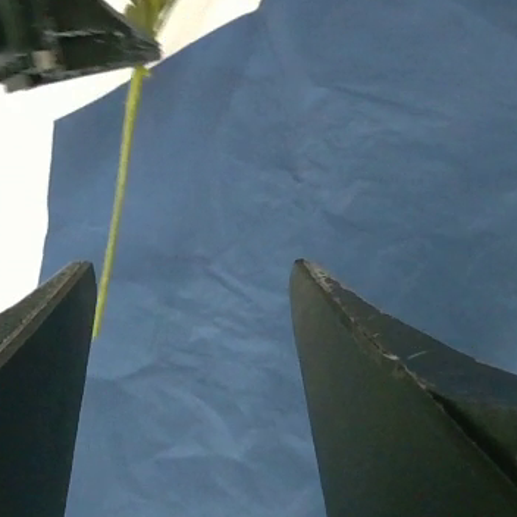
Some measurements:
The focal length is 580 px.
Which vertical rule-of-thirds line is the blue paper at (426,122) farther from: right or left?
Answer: left
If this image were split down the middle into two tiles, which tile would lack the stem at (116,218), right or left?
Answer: right
